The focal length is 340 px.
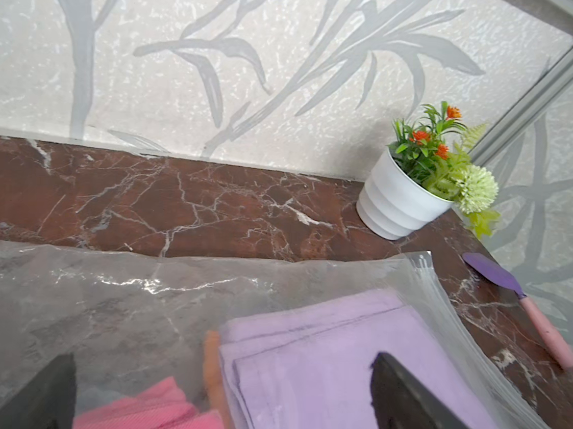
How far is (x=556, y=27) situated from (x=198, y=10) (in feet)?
2.040

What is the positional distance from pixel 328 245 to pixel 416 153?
0.183 meters

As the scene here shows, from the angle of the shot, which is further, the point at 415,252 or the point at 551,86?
the point at 551,86

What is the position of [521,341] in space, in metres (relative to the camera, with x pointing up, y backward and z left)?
(-0.178, -0.627, -0.350)

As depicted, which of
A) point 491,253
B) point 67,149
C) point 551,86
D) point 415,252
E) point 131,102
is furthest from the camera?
point 491,253

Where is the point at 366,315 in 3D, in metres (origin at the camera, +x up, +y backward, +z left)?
(-0.101, -0.412, -0.081)

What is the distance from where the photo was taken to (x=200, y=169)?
503 mm

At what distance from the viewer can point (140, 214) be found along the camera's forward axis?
1.299 ft

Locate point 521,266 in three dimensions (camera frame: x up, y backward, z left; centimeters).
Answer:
(-9.0, -79.6, -45.3)

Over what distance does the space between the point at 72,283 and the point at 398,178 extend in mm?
456

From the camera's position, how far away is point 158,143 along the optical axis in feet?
1.641

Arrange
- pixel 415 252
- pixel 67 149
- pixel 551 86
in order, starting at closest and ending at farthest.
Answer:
pixel 67 149, pixel 415 252, pixel 551 86

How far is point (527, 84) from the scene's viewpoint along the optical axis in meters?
0.744

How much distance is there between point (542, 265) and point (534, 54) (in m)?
0.368

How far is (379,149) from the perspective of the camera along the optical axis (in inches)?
28.33

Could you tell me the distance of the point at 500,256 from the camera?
82.4 cm

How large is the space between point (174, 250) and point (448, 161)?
406 mm

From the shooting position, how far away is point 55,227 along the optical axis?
0.330 m

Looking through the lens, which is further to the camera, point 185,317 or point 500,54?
point 500,54

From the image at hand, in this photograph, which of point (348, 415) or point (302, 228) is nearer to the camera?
point (348, 415)

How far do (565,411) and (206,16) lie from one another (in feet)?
2.248

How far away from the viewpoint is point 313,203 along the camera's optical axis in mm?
593

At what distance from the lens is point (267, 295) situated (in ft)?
1.385
